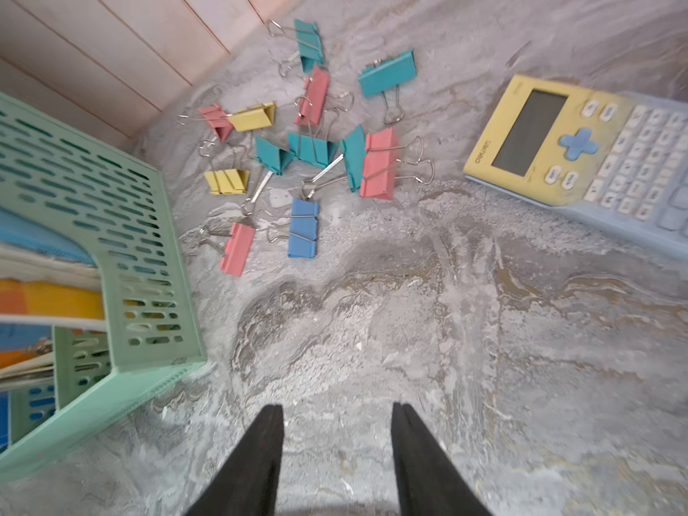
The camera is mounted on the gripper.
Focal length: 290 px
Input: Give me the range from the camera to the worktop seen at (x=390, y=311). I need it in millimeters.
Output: 240
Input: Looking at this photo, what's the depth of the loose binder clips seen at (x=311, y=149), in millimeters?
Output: 287
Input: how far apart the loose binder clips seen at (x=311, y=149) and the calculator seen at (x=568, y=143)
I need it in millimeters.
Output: 208
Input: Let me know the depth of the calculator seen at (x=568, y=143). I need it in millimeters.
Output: 199
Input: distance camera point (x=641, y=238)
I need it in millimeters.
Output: 176
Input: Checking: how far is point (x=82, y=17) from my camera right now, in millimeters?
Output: 337
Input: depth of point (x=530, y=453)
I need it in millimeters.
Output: 188
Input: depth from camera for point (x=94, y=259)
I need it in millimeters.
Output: 256
